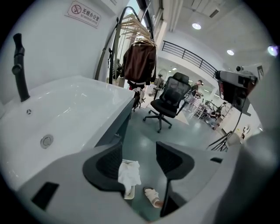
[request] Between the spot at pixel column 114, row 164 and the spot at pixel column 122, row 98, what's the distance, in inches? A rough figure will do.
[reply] I get 8 in.
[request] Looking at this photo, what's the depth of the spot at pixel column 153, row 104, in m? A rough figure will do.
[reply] 1.19 m, roughly.
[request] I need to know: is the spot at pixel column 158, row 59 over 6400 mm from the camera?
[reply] no
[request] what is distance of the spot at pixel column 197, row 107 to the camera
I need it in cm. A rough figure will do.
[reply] Looks like 244 cm.
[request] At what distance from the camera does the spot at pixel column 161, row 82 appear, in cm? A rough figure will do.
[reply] Approximately 351 cm.
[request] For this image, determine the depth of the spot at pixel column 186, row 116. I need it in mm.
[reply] The camera is 2358 mm from the spot at pixel column 186, row 116.
